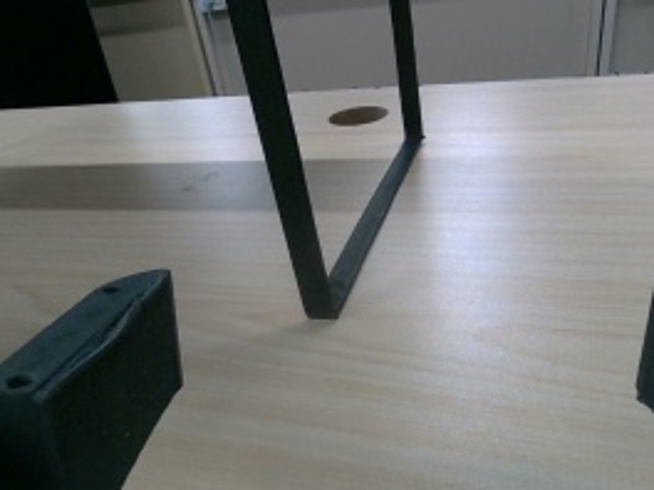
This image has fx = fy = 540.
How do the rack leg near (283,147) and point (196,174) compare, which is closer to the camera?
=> The closer one is the rack leg near (283,147).
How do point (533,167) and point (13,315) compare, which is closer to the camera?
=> The closer one is point (13,315).
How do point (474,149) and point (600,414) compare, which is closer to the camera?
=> The closer one is point (600,414).
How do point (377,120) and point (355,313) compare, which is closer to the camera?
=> The closer one is point (355,313).
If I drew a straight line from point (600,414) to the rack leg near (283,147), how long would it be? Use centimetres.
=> Approximately 9.9 cm.
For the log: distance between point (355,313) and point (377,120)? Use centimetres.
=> ~20.8 cm
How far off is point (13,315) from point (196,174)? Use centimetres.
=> Best guess: 13.2 cm.
